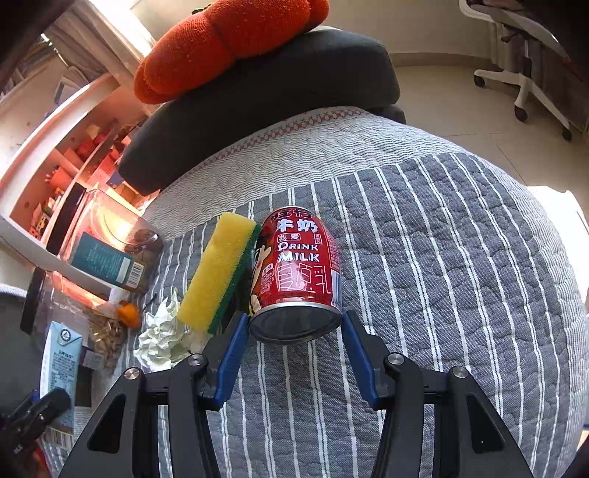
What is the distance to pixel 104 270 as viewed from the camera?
0.180 metres

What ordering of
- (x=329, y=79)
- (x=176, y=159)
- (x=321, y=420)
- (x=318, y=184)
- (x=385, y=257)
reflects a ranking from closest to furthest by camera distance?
1. (x=321, y=420)
2. (x=385, y=257)
3. (x=318, y=184)
4. (x=329, y=79)
5. (x=176, y=159)

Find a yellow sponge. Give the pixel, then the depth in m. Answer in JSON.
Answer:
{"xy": [217, 272], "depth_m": 0.131}

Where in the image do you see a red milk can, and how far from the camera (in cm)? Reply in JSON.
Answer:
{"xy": [298, 268], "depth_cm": 11.1}

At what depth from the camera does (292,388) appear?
0.406 ft

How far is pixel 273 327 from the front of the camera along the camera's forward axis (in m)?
0.112

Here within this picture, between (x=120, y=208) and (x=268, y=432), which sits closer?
(x=268, y=432)

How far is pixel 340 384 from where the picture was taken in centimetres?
11.7

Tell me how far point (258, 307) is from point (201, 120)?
0.316 metres

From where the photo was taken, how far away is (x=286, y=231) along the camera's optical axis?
126mm

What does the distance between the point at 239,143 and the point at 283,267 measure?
0.754 ft

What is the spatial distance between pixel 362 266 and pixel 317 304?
5.3 cm

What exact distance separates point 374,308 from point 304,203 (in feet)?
0.317

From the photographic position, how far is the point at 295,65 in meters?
0.235

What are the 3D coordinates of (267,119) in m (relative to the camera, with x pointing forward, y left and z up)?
(0.277, 0.040, 0.195)

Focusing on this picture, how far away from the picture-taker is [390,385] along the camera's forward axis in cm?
6.4

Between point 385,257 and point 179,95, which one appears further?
point 179,95

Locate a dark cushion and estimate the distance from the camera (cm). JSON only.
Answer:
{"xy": [265, 99], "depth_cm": 26.4}

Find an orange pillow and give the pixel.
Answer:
(228, 40)

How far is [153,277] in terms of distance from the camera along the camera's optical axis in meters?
0.224

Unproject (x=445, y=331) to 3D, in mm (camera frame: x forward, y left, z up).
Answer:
(108, -89, -44)
